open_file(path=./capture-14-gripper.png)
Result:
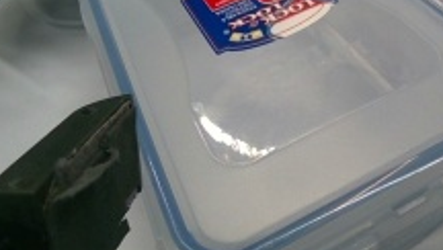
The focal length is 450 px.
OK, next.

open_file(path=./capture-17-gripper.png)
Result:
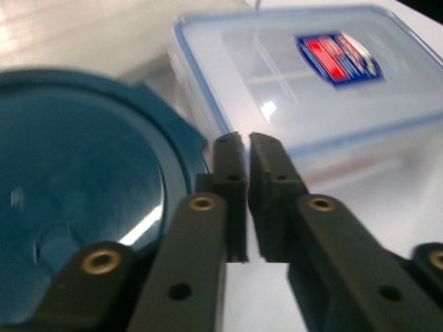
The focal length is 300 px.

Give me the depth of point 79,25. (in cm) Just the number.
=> 25.0
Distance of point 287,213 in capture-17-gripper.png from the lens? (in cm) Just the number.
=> 8.3
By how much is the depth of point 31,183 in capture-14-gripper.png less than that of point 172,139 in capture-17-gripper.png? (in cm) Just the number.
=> 8.5
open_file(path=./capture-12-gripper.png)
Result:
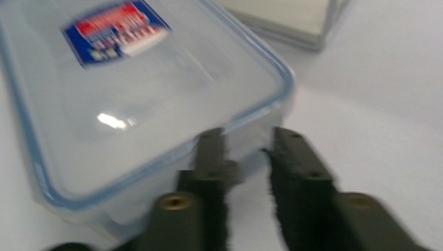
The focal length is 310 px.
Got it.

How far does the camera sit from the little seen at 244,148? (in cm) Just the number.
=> 13.9
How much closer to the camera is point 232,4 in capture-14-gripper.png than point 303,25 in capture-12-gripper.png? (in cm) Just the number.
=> 7.5
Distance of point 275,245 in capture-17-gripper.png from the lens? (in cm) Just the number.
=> 8.5
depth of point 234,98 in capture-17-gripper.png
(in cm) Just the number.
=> 16.3
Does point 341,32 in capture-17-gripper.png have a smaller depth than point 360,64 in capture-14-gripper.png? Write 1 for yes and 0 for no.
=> 0
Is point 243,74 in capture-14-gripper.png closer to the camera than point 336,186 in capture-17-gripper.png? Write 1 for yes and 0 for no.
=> 1
